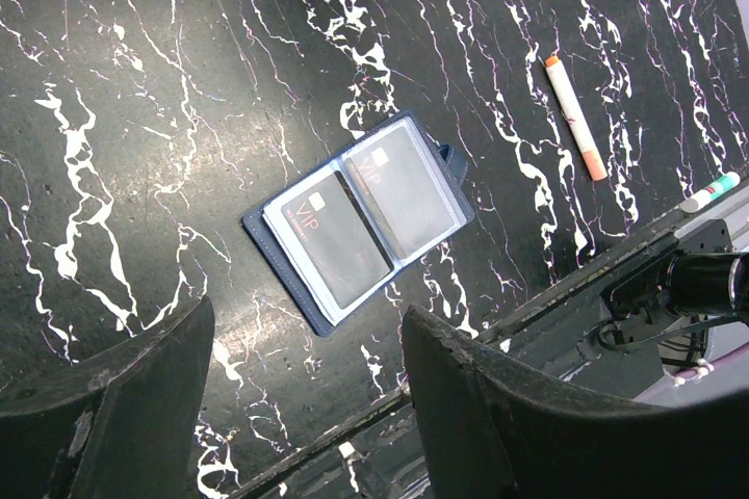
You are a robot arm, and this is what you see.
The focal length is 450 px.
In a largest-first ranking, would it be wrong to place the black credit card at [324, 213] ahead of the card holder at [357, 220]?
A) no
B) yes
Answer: B) yes
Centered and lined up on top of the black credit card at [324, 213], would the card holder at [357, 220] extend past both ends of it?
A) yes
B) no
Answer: A) yes
